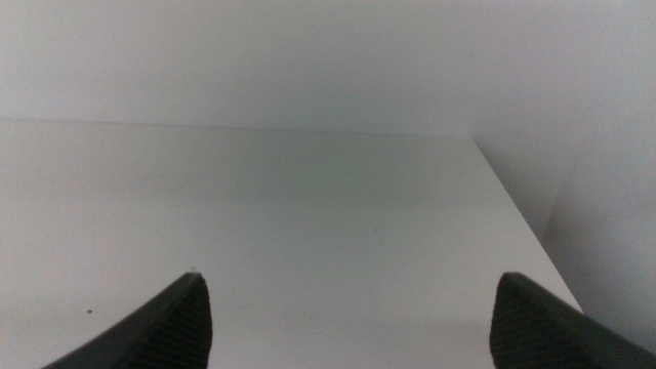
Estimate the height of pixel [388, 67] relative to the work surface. 96mm.
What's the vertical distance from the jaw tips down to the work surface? 163mm.
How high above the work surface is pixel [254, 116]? 21mm.
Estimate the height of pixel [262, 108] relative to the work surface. 32mm.
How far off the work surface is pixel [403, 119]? 26mm.
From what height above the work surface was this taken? 248mm.
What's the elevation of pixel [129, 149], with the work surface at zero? 0mm.
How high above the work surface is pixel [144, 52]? 101mm.
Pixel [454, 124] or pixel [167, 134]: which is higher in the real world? Pixel [454, 124].
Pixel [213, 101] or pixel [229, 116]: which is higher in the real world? Pixel [213, 101].
